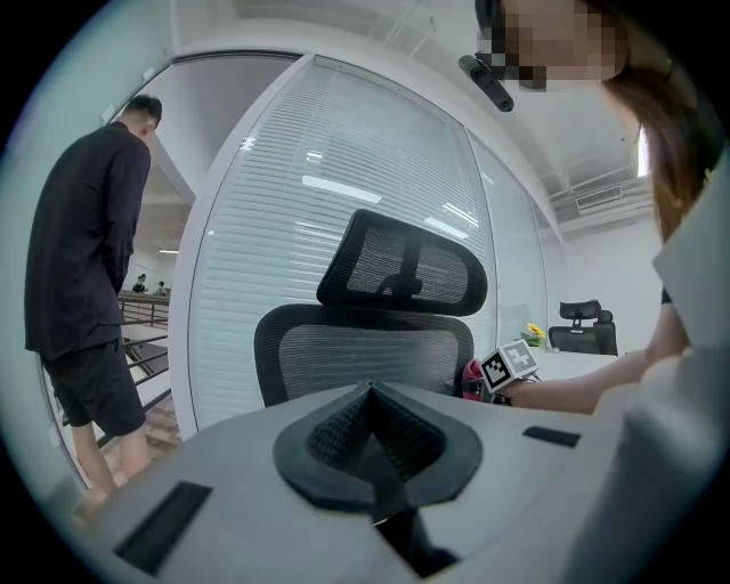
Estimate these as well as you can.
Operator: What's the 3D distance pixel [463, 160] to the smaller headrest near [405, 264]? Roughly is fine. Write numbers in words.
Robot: Forty inches
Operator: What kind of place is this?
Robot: an office
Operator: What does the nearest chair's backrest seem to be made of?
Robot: black mesh and plastic
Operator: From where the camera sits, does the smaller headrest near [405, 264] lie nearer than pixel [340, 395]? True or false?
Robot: False
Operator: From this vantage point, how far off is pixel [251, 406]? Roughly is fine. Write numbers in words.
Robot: Twelve inches
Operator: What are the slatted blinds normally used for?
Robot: blocking light and giving privacy
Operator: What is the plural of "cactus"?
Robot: cacti or cactuses
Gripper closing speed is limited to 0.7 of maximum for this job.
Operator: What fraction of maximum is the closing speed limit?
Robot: 0.7 of maximum
